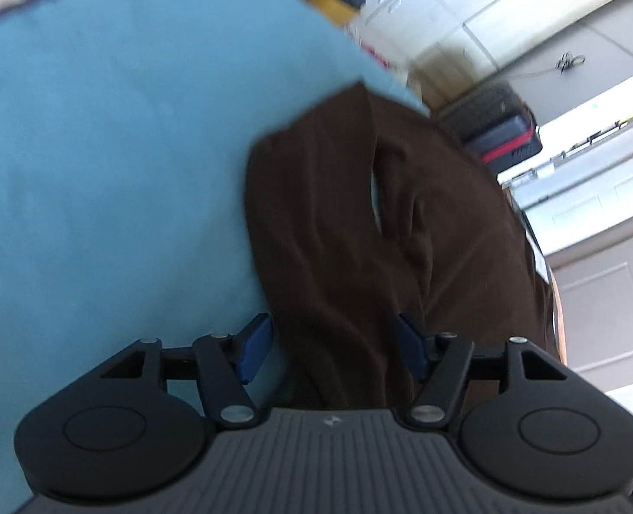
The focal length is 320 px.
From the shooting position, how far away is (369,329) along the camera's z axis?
160 mm

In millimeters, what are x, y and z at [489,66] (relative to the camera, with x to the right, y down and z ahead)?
(970, -1077, 1416)

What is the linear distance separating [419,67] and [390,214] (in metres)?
1.71

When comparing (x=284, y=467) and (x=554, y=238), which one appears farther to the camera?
(x=554, y=238)

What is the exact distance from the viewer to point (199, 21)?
0.21 m

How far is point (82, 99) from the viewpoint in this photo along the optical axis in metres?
0.13

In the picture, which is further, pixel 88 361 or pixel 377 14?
pixel 377 14

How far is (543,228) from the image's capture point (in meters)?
2.40

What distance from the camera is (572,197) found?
7.019ft

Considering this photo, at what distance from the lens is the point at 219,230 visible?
0.16 m

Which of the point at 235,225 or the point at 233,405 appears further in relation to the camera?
the point at 235,225

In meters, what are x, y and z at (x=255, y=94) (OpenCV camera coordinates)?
(-0.046, -0.120, 0.217)

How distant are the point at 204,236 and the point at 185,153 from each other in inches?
2.00

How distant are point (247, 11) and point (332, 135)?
180 millimetres

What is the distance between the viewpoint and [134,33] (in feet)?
0.55

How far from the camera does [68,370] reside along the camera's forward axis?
0.10 meters

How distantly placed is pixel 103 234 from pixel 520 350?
0.541 feet
